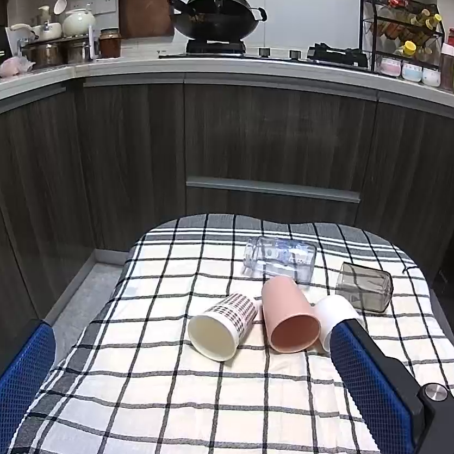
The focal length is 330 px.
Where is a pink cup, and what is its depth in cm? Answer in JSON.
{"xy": [289, 315], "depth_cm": 40.6}
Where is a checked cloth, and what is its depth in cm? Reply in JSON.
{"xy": [197, 429], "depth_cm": 33.3}
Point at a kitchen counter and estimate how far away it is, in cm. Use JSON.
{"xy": [251, 68], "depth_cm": 86.6}
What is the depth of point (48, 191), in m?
0.966
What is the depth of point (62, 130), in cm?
99.7
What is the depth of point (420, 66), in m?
0.960
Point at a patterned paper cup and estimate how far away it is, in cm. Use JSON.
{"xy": [224, 326], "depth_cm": 40.1}
